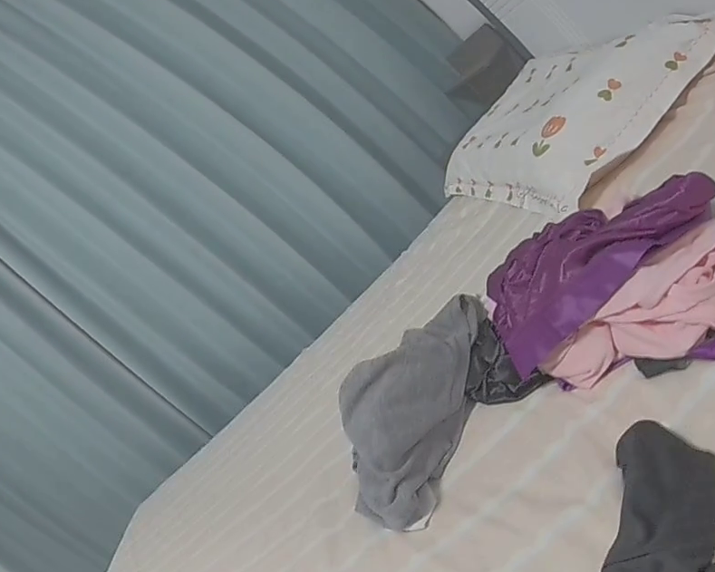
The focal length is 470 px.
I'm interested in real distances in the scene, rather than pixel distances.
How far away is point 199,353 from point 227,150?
742 millimetres

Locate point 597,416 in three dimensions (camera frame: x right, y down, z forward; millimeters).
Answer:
(230, 110, 430)

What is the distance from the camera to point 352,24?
154.6 centimetres

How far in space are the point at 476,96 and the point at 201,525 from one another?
154.1 cm

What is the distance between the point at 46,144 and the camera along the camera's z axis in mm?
1462

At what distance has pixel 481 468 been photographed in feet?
1.603

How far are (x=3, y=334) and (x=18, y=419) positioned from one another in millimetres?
418

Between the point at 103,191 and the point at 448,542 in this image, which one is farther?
the point at 103,191

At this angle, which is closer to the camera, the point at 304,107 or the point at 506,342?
the point at 506,342

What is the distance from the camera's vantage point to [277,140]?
158.1cm

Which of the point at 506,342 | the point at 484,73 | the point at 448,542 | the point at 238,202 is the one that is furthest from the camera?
the point at 238,202

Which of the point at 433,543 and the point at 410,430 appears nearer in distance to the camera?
the point at 433,543

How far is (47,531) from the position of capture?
1.791 m

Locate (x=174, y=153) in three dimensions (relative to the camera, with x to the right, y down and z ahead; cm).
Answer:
(-60.0, -47.5, 154.2)

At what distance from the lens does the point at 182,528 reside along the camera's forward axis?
976mm

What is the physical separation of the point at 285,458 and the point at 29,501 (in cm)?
181.4

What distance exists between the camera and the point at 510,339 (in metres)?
0.510

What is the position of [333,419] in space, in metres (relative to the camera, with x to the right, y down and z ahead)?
(-0.039, 0.246, 0.865)

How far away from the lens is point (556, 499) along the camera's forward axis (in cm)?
38.8

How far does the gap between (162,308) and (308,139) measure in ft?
2.612

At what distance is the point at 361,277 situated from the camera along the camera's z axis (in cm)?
170.1

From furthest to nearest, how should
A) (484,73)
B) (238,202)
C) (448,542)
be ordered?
(238,202)
(484,73)
(448,542)

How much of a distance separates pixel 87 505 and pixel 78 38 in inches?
78.89
